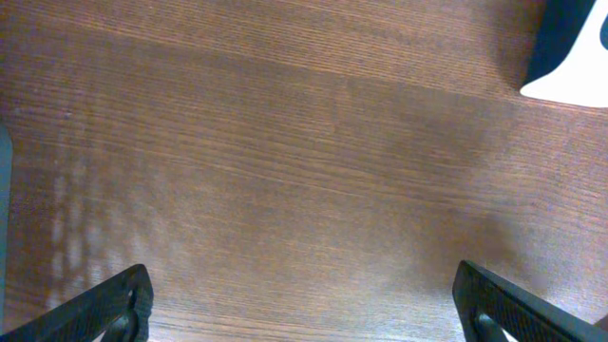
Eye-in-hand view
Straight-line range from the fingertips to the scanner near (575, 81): 10.3 in.
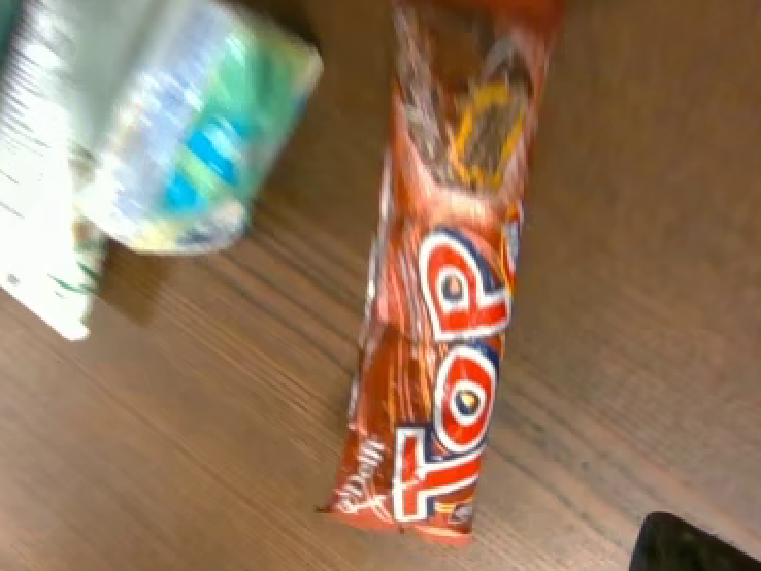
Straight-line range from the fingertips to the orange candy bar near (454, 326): 4.4 in.
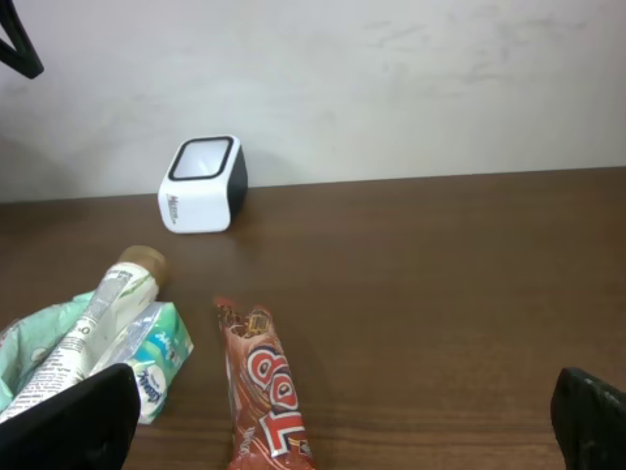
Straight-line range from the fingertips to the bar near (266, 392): 8.0 in.
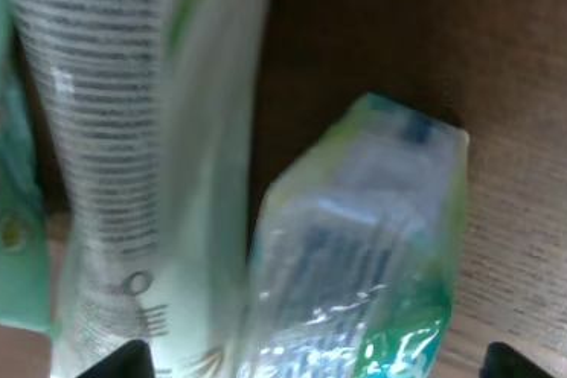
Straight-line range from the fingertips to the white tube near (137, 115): 2.2 in.
